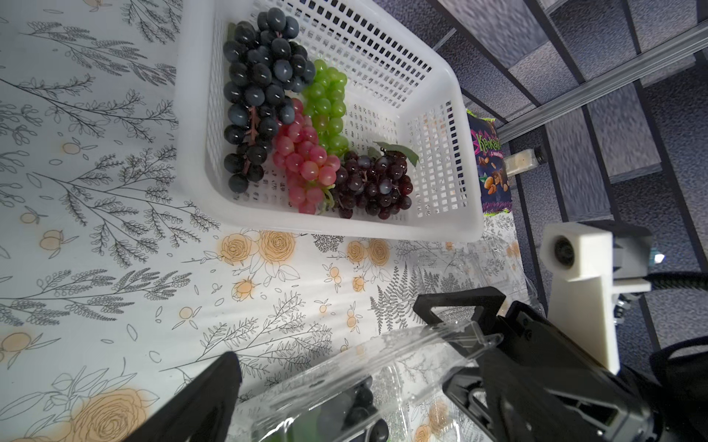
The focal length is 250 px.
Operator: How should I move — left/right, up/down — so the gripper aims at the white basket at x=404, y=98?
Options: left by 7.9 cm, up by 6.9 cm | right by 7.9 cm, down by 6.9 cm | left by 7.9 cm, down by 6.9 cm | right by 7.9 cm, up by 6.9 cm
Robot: right by 7.9 cm, up by 6.9 cm
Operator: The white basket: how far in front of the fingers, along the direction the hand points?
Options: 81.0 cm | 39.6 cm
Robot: 39.6 cm
